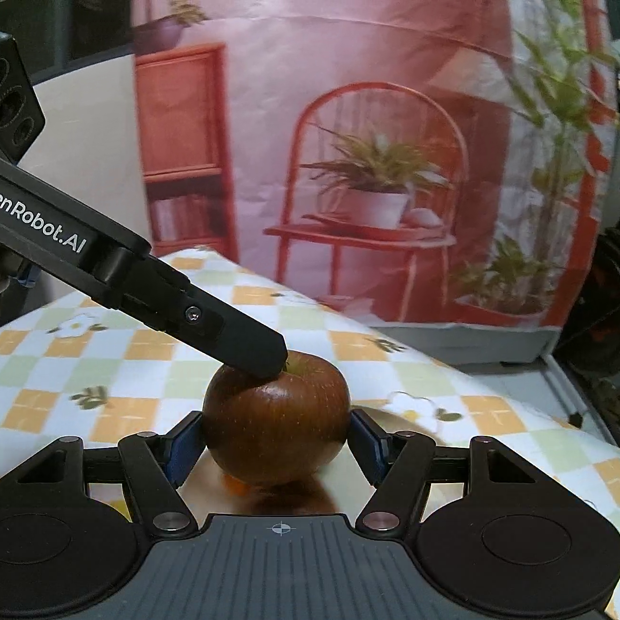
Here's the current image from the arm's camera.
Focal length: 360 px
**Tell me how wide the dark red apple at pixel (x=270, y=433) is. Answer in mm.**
About 55 mm.

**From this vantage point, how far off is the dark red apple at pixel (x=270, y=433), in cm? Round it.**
About 12 cm.

